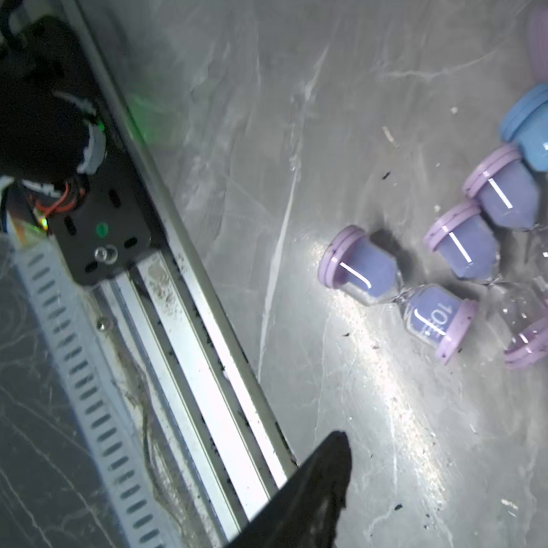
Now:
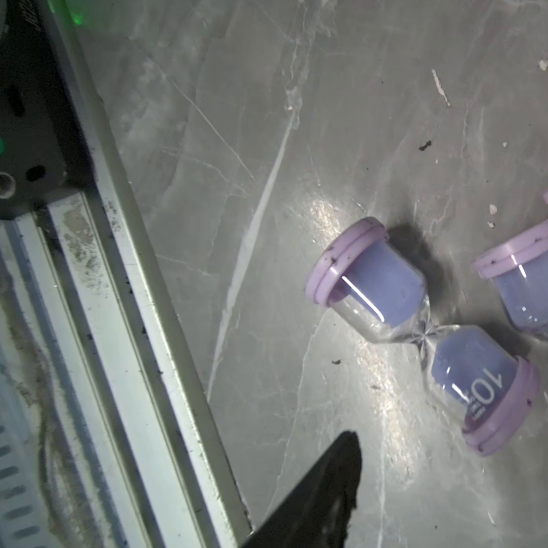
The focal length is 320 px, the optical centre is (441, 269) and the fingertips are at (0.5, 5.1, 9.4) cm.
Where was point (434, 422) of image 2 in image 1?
[421, 364]
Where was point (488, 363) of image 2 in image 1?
[442, 300]
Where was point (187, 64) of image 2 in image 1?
[222, 154]
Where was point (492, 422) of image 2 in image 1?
[448, 335]
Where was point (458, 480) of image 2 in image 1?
[445, 405]
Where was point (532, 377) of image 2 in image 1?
[471, 304]
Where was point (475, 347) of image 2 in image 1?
[433, 293]
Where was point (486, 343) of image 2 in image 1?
[441, 291]
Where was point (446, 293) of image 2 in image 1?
[415, 271]
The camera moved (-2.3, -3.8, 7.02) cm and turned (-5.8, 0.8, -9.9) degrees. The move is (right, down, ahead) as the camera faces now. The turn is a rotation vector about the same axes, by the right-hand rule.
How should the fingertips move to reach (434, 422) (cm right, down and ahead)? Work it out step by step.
Same point in image 1: (421, 364)
Lens distortion: small
With the camera's turn undone = (421, 364) rotated by (5.8, -0.8, 9.9) degrees = (404, 325)
Parallax in y = 325 - 422 = -97 px
Pixels from centre = 325 - 269 = 56 px
Depth = (focal length * move down - pixels from centre * move ahead) / parallax = (320 * (-3.8) - 56 * 7.02) / (-97) = (-1216 - 393.12) / (-97) = -1609.12 / (-97) = 16.6 cm
Right of the camera: about -0.4 cm
Down from the camera: about 7.4 cm
From the fingertips = (right, down, depth) - fingertips = (-0.4, 7.4, 16.6) - (0.5, 5.1, 9.4) = (-0.9, 2.3, 7.2) cm
Between the fingers? no
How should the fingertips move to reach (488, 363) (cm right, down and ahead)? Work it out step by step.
Same point in image 1: (442, 300)
Lens distortion: small
With the camera's turn undone = (442, 300) rotated by (5.8, -0.8, 9.9) degrees = (435, 267)
Parallax in y = 267 - 363 = -96 px
Pixels from centre = 267 - 269 = -2 px
Depth = (focal length * move down - pixels from centre * move ahead) / parallax = (320 * (-3.8) - (-2) * 7.02) / (-96) = (-1216 - (-14.04)) / (-96) = -1201.96 / (-96) = 12.5 cm
Right of the camera: about 1.9 cm
Down from the camera: about 3.5 cm
From the fingertips = (right, down, depth) - fingertips = (1.9, 3.5, 12.5) - (0.5, 5.1, 9.4) = (1.4, -1.6, 3.1) cm
Between the fingers? no
